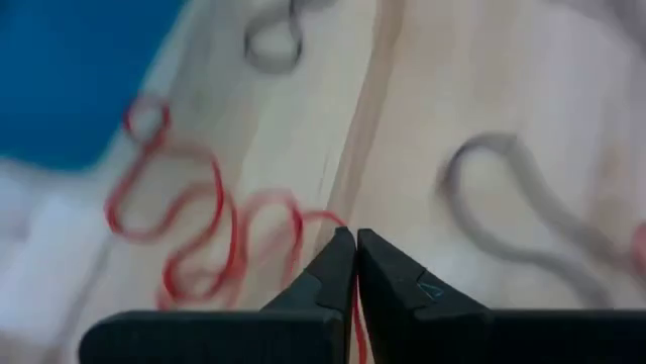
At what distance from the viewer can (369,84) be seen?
0.165m

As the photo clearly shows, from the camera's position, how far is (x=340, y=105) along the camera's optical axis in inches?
6.40

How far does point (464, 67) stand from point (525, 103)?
0.034 m

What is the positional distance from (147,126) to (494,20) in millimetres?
190

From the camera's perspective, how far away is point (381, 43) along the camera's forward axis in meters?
0.173

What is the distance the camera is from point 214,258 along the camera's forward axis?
0.143 meters

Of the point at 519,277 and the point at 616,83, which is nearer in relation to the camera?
the point at 519,277

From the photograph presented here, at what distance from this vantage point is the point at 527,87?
0.522ft

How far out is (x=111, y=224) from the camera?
5.92 inches

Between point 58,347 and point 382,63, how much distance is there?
0.639 feet

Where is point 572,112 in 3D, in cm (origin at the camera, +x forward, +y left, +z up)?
(15.4, -11.7, 3.4)

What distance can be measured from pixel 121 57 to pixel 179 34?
0.033 meters

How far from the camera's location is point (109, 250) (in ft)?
0.481

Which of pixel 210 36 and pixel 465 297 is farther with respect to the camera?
pixel 210 36

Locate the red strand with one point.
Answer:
(218, 238)

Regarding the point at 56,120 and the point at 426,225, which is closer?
the point at 426,225

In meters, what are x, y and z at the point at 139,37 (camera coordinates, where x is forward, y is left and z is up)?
(0.179, 0.103, 0.081)

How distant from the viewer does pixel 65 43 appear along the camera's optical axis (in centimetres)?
18.5
